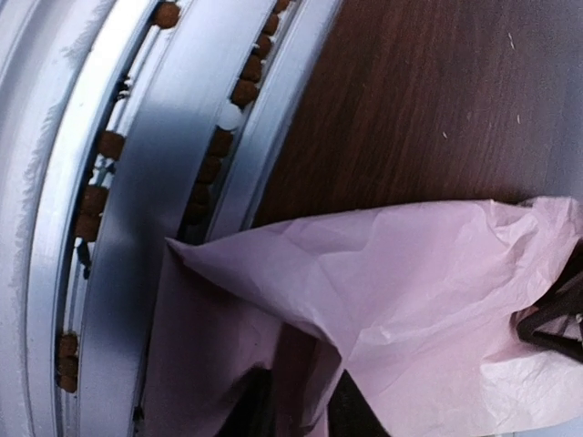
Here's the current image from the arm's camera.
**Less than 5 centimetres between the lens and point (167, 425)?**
No.

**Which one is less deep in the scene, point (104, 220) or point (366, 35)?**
Point (104, 220).

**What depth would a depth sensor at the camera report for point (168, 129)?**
About 7.4 centimetres.

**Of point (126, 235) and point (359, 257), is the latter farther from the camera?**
Yes.

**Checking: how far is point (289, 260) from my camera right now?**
About 8.3 centimetres.

